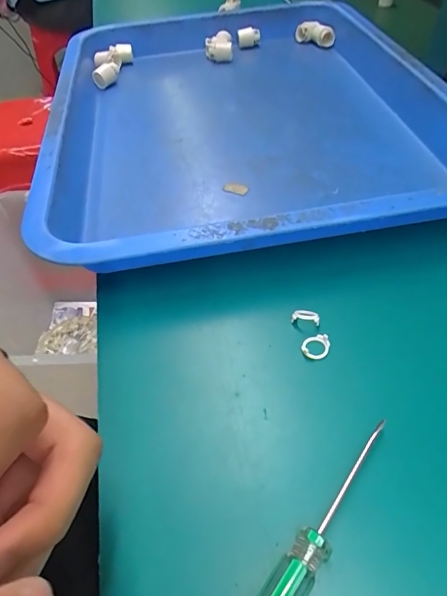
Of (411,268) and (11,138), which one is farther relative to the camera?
(11,138)

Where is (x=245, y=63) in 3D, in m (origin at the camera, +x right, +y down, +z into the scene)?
(0.030, -0.310, 0.558)

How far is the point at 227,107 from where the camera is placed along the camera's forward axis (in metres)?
0.59

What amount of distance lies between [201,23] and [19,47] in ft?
5.84

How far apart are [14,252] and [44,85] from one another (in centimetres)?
138.6

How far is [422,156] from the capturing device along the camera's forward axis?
0.35 m

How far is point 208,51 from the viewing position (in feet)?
1.73

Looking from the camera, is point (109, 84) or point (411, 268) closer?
point (411, 268)

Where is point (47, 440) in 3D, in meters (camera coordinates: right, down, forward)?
(-0.062, 0.051, 0.150)

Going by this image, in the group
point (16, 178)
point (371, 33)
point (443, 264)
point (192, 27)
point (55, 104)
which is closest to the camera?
point (443, 264)

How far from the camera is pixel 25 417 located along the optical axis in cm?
13.2

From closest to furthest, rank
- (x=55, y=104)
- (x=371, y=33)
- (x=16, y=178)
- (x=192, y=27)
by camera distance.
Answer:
(x=55, y=104) → (x=371, y=33) → (x=192, y=27) → (x=16, y=178)

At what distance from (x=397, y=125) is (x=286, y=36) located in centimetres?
26.6

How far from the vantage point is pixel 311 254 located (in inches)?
11.54

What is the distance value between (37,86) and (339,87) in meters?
1.97

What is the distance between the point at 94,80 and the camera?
492mm

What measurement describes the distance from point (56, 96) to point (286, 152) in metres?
0.28

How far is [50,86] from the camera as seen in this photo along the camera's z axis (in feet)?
6.57

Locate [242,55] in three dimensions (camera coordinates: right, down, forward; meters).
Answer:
(0.025, -0.320, 0.556)

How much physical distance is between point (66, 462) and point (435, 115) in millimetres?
414

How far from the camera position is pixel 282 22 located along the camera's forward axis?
1.768 ft

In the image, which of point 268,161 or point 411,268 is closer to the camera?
point 411,268

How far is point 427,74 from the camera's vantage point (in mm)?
382
